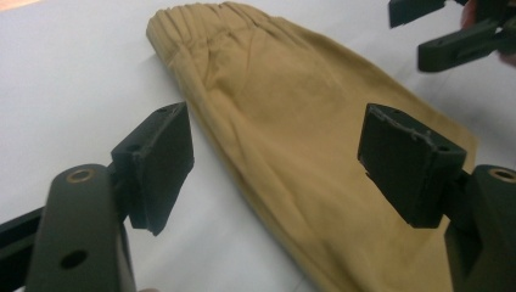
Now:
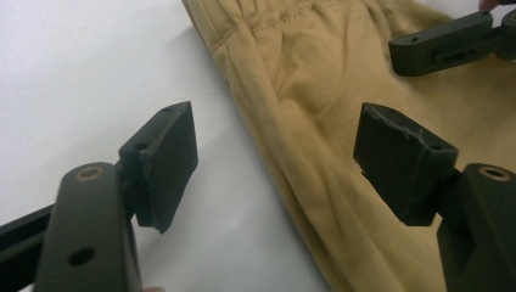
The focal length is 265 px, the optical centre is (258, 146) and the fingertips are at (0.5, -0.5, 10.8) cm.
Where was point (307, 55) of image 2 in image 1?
[224, 62]
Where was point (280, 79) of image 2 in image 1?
[209, 78]
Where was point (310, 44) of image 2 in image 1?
[226, 55]
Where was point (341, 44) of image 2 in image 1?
[246, 54]
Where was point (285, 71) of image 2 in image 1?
[212, 72]
